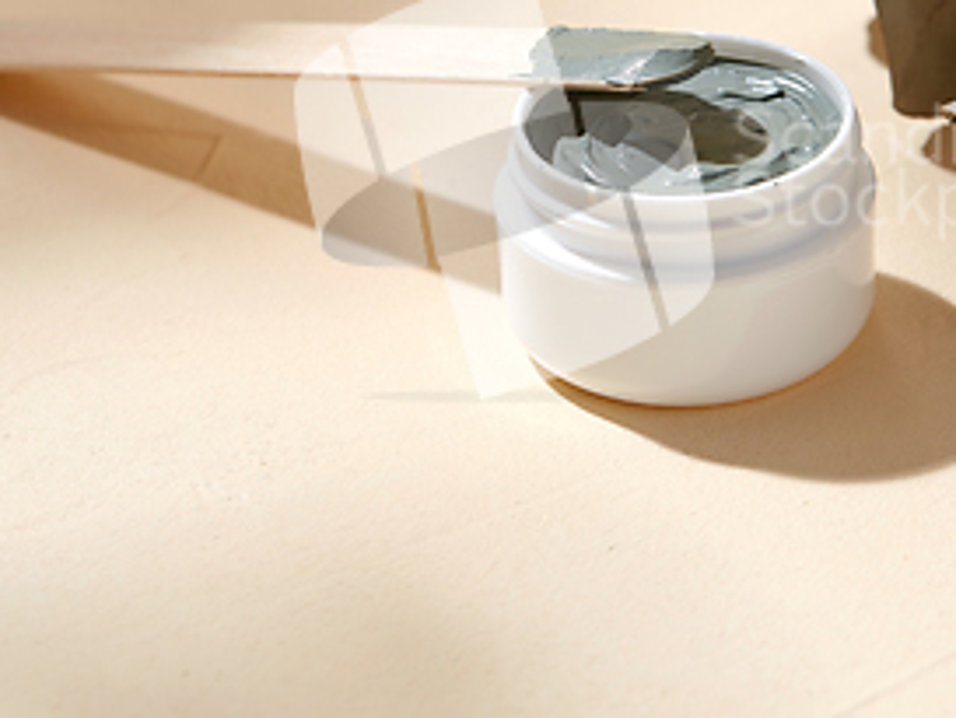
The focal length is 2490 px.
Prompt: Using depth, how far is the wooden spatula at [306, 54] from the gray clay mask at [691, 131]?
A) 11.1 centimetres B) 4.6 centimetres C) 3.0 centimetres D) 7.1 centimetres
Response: D) 7.1 centimetres

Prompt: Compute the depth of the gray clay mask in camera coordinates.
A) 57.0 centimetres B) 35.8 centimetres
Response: B) 35.8 centimetres

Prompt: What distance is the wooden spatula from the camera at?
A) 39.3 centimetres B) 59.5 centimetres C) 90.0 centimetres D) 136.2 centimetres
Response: A) 39.3 centimetres

